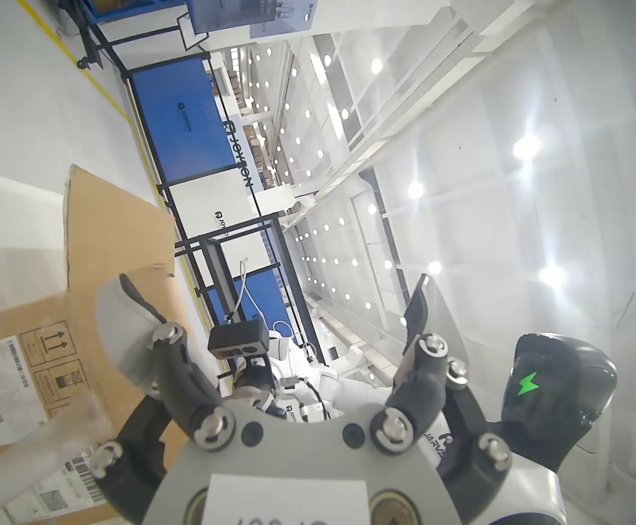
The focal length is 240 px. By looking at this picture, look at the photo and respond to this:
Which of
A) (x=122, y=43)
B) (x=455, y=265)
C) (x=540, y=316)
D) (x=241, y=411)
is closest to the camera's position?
(x=241, y=411)

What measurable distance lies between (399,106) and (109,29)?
433.1 cm

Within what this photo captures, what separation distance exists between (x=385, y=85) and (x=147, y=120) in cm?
412.4

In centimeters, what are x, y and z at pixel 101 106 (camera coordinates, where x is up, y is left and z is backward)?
(148.7, 187.4, -204.2)

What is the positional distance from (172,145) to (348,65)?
389.4 centimetres

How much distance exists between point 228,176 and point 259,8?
1.714 m

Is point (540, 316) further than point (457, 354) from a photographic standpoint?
Yes

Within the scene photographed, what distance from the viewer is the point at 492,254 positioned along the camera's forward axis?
4283 mm

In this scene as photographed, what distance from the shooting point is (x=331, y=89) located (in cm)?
505.9

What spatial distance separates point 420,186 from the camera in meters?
4.970

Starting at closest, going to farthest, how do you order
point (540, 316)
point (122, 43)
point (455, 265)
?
point (122, 43)
point (540, 316)
point (455, 265)

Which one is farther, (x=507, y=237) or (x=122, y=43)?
(x=507, y=237)

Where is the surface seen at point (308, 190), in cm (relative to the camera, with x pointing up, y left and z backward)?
(210.4, -11.6, -649.3)

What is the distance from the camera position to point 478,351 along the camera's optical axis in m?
4.658

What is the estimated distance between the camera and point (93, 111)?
1875 millimetres

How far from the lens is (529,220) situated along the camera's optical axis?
3797 millimetres

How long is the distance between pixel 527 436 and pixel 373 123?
551.1 cm

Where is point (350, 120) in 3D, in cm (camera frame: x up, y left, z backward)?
(327.3, -103.4, -520.2)

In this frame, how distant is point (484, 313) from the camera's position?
14.822ft

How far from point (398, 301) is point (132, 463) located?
634.8cm

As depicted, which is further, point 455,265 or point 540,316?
point 455,265

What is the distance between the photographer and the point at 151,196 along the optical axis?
8.663 ft

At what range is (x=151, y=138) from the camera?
289.9 centimetres
